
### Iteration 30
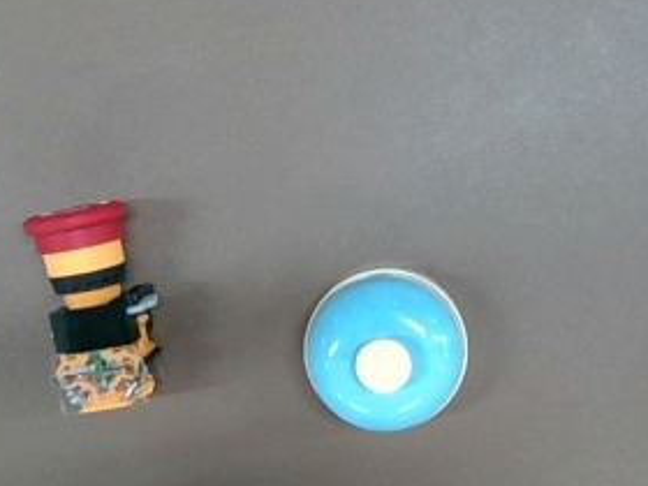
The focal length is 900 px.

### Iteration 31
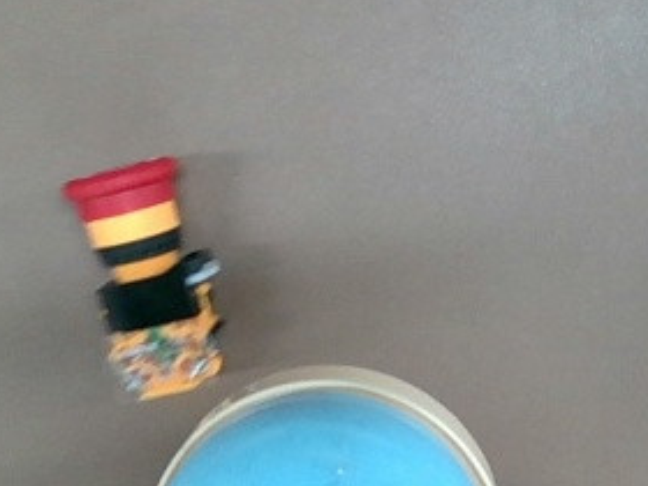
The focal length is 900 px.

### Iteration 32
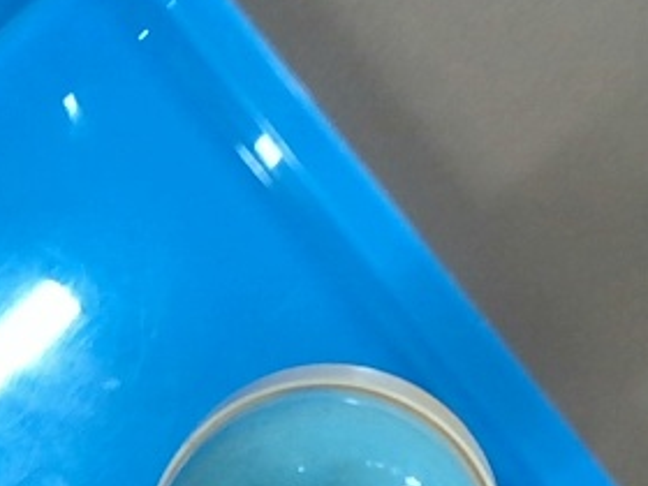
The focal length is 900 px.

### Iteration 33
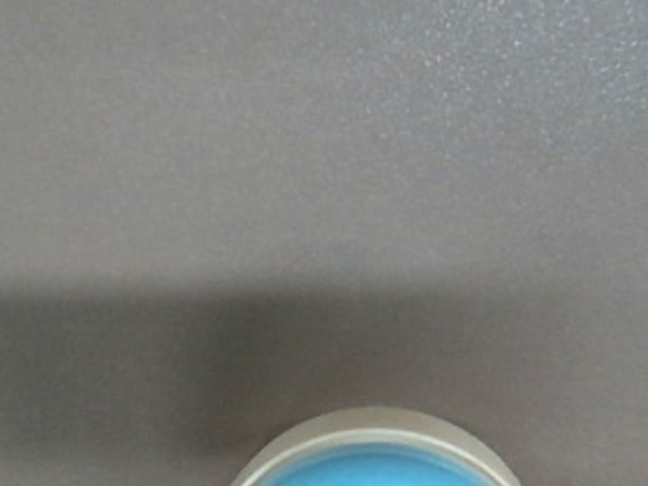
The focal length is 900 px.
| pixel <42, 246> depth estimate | 17 cm |
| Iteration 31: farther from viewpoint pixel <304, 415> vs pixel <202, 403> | Pixel <202, 403> |
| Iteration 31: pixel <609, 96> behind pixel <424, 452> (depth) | 17 cm |
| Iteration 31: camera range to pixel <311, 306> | 32 cm |
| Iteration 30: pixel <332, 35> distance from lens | 35 cm |
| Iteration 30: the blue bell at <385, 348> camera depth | 32 cm |
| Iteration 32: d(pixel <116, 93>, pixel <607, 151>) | 14 cm |
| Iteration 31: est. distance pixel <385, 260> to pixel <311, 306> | 3 cm |
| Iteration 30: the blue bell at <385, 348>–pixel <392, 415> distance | 3 cm |
